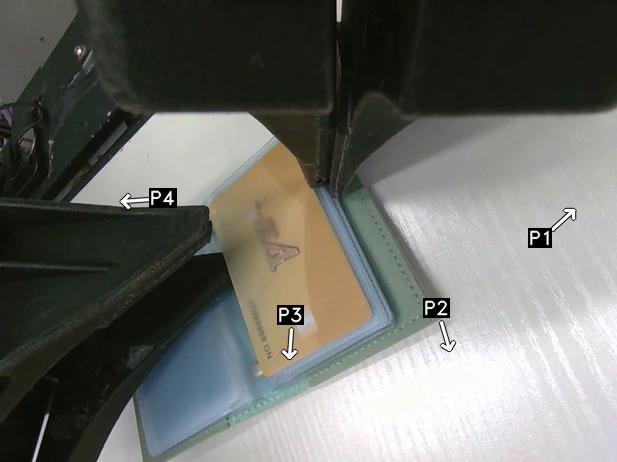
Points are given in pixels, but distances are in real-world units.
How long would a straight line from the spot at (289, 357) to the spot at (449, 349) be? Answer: about 0.058 metres
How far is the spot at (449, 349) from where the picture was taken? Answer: about 0.123 metres
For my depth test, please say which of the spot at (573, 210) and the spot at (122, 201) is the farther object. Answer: the spot at (122, 201)
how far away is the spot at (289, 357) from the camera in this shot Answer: about 0.143 metres
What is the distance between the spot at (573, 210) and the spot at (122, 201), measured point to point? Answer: about 0.243 metres
